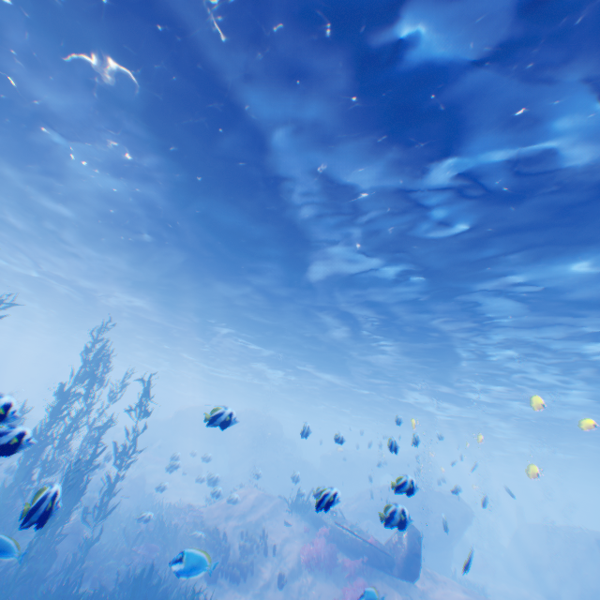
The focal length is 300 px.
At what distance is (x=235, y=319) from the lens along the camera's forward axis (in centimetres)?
2011

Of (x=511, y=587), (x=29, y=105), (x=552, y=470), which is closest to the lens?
(x=29, y=105)

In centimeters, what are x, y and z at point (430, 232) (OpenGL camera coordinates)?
(417, 214, -957)

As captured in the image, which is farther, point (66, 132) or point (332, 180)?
point (66, 132)

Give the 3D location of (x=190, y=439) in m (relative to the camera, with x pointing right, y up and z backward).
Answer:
(-14.27, -18.19, -39.19)

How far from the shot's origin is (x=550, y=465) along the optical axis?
42844mm

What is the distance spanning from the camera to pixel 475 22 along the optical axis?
516 cm

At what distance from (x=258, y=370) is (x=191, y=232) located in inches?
869

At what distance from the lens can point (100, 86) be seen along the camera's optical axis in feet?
25.4

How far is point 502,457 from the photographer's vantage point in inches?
1805

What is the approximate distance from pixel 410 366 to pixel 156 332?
21996 millimetres

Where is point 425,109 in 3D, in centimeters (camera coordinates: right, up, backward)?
(271, 414, -651)

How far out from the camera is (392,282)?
12.4 meters

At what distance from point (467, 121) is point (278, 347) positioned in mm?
19166

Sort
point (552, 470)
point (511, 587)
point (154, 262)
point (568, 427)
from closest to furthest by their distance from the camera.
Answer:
point (154, 262)
point (568, 427)
point (511, 587)
point (552, 470)

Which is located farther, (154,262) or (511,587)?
(511,587)

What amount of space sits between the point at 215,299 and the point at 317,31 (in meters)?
14.4

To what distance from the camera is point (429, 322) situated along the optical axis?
48.1 ft

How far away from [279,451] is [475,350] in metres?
28.5

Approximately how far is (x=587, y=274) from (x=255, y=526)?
17735 mm

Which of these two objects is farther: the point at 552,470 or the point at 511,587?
the point at 552,470

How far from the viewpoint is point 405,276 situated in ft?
38.8

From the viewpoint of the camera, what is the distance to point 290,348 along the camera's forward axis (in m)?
22.9
